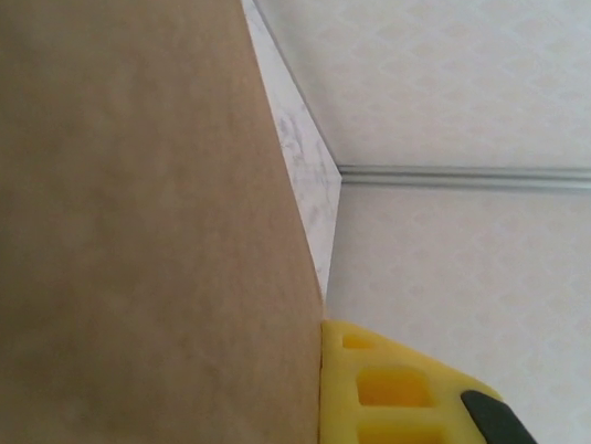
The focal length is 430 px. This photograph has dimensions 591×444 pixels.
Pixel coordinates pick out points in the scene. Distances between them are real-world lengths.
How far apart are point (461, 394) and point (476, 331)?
2.357 ft

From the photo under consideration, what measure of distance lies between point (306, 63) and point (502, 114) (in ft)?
0.925

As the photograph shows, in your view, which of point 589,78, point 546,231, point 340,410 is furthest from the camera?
point 546,231

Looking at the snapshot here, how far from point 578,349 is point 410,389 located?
0.742 metres

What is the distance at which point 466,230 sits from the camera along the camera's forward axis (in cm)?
76.4

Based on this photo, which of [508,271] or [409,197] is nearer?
[508,271]

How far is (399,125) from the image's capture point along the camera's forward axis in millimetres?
666

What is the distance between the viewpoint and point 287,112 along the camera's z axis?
1.731 feet

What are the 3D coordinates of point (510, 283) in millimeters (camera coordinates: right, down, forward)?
(363, 103, 714)

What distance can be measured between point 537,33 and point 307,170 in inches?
12.66

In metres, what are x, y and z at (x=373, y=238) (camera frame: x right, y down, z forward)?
(0.148, 0.029, 0.808)

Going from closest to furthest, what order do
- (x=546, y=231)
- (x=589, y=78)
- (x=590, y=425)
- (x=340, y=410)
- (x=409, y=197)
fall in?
(x=340, y=410) → (x=589, y=78) → (x=590, y=425) → (x=546, y=231) → (x=409, y=197)

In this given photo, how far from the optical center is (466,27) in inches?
17.31

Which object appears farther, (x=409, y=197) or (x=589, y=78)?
(x=409, y=197)

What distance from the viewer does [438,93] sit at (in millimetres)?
566

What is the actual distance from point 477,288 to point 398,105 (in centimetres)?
34.6

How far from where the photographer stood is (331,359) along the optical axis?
0.240 ft

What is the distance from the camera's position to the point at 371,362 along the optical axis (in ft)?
0.236

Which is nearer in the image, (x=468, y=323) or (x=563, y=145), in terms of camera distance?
(x=563, y=145)

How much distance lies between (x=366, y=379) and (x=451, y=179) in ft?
2.522

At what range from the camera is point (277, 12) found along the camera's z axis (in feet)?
1.529

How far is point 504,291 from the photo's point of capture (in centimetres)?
71.4

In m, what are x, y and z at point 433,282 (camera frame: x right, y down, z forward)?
(0.243, 0.105, 0.753)
